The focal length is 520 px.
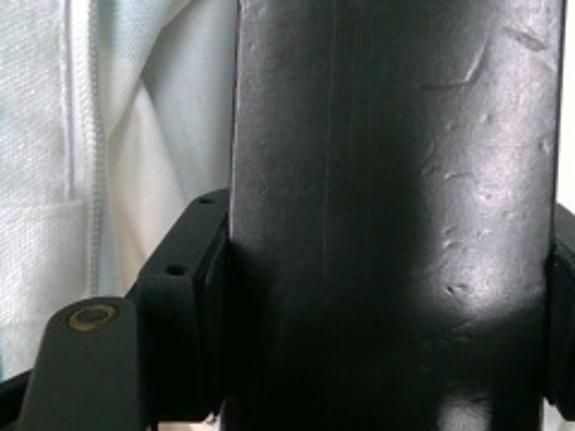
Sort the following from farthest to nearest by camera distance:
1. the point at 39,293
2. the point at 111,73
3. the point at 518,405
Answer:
the point at 111,73
the point at 39,293
the point at 518,405

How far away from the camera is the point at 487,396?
8.0cm

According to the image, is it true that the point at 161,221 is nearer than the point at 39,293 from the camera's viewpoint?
No

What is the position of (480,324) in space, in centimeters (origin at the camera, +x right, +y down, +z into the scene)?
(3.1, 1.8, 8.0)

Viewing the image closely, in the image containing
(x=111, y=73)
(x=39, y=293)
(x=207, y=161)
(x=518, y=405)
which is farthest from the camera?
(x=207, y=161)

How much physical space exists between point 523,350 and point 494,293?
1.1 centimetres

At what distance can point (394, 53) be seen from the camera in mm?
83

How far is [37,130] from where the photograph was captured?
110 millimetres

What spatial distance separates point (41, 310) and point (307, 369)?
2.43 inches

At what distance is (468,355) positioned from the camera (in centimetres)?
8.1

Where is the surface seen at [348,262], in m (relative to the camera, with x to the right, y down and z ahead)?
(0.010, 0.008, 0.083)

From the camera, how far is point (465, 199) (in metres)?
0.08

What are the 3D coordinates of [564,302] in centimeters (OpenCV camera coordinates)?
(4.3, 1.4, 7.7)

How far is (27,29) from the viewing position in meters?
0.11

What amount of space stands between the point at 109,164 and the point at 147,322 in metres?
0.09

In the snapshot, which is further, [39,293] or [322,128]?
[39,293]

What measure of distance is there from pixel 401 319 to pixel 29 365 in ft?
0.26

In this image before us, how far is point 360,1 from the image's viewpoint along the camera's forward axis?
8.4cm

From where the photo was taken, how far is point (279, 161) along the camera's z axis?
0.282 feet

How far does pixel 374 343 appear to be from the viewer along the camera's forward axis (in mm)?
82

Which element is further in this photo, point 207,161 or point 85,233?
point 207,161

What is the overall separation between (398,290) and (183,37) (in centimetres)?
12.9

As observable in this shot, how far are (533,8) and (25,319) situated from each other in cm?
11.2
